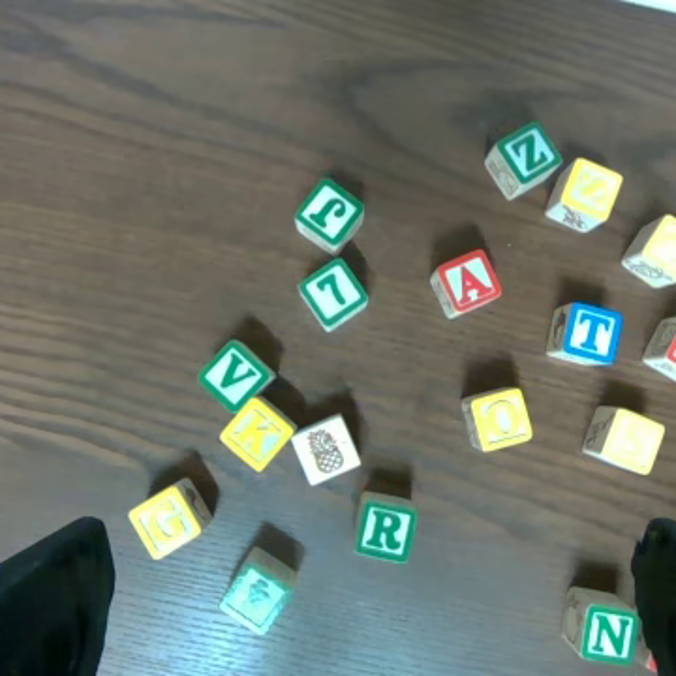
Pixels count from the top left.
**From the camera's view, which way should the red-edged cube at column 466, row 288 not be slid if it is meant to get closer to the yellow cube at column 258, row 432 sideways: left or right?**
right

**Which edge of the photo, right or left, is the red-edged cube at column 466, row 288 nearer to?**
right

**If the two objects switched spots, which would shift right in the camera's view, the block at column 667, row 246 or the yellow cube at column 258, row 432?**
the yellow cube

